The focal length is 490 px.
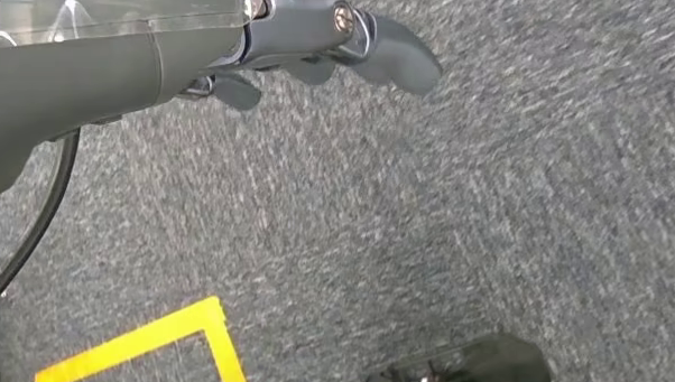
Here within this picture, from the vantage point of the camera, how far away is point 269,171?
0.47m

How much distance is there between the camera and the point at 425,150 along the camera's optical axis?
426 mm

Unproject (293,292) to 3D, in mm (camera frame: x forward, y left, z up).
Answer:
(455, 42, -96)

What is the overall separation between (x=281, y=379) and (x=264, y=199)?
17.0 centimetres

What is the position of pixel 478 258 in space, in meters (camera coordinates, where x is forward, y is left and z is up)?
(0.407, -0.116, -0.056)

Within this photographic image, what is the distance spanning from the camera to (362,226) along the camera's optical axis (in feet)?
1.44

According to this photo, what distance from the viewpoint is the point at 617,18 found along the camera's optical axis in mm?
385

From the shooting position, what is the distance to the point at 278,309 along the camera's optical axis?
18.01 inches

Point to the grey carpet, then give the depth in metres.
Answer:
[567, 204], 0.389 metres

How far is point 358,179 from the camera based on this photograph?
444 mm

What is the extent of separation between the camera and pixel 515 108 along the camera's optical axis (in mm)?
406

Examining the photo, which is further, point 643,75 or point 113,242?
point 113,242

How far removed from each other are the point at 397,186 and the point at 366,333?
0.436 ft

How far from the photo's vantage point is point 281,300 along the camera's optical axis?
1.500ft

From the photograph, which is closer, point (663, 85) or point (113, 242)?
point (663, 85)

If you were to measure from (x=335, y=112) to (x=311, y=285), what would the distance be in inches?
6.43

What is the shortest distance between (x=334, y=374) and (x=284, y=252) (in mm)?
120
